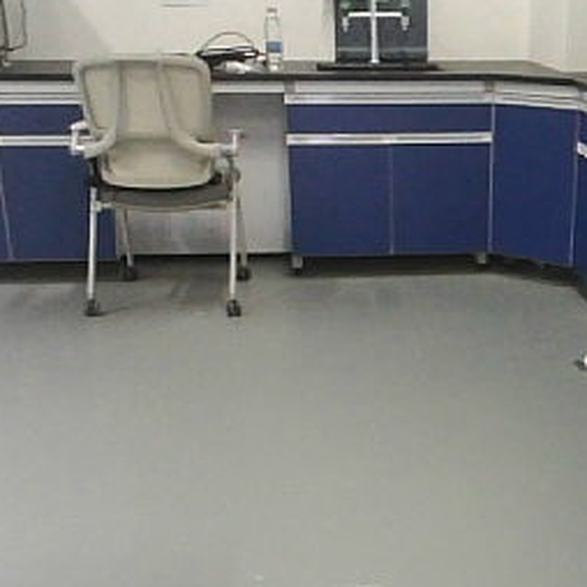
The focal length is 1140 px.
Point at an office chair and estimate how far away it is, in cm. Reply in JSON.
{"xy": [160, 160], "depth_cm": 381.9}
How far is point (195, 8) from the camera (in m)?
4.719
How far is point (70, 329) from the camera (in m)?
3.801
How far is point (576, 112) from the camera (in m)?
4.087
